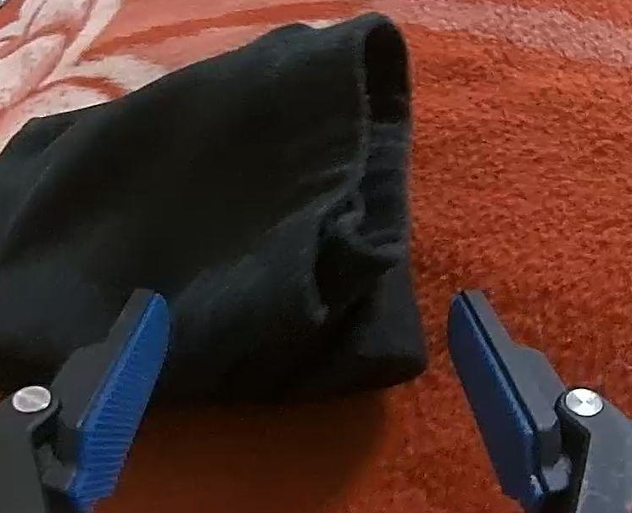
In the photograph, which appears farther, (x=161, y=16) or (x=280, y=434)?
(x=161, y=16)

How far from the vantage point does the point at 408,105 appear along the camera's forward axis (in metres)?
0.171

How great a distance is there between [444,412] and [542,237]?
72mm

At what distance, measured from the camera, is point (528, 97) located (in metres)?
0.218

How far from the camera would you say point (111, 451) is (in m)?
0.082

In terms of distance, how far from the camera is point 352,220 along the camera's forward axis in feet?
0.443

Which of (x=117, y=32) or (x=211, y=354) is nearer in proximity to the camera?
(x=211, y=354)

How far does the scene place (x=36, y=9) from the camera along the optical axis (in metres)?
0.606

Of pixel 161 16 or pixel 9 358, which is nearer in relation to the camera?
pixel 9 358

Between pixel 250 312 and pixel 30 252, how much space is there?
0.121 metres

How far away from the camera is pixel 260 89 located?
0.159 metres

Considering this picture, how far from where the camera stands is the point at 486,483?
14.3 cm

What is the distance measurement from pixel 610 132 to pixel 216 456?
20.0 cm

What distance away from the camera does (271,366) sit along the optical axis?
14.6 centimetres

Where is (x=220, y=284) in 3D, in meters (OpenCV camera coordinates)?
(-0.026, 0.008, 0.140)

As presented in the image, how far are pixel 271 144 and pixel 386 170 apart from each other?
0.036m

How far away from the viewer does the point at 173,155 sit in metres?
0.175

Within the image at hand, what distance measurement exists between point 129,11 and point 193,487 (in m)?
0.444

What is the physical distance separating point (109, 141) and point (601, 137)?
20.0 cm

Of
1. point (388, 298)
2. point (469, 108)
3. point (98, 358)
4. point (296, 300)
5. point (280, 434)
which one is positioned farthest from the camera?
point (469, 108)

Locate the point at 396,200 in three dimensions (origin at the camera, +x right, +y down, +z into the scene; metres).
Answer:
(0.023, -0.016, 0.149)

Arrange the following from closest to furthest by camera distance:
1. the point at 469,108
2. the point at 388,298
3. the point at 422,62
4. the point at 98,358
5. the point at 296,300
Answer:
1. the point at 98,358
2. the point at 296,300
3. the point at 388,298
4. the point at 469,108
5. the point at 422,62

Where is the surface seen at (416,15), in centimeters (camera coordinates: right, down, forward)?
(6.0, -14.0, 28.1)
